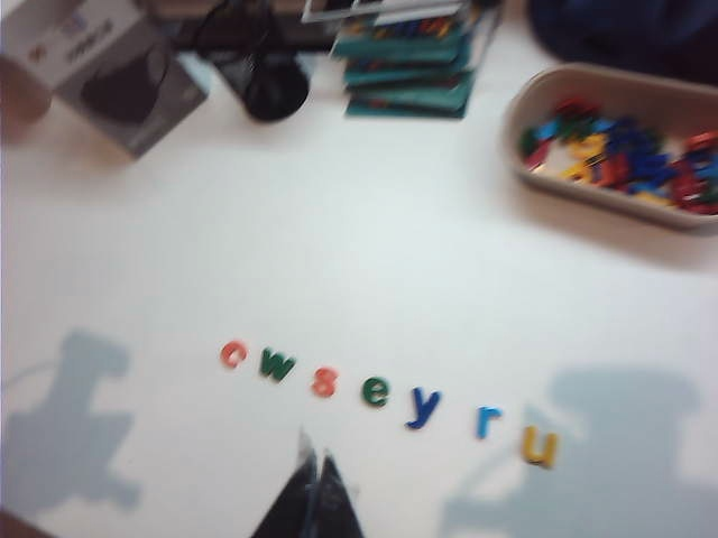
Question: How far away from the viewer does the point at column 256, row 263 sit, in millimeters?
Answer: 508 mm

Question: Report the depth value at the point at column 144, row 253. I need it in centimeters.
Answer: 55.6 cm

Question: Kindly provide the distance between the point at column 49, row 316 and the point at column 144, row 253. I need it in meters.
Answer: 0.126 m

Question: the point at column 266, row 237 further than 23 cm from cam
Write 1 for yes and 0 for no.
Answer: 1

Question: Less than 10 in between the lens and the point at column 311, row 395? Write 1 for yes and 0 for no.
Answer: 0

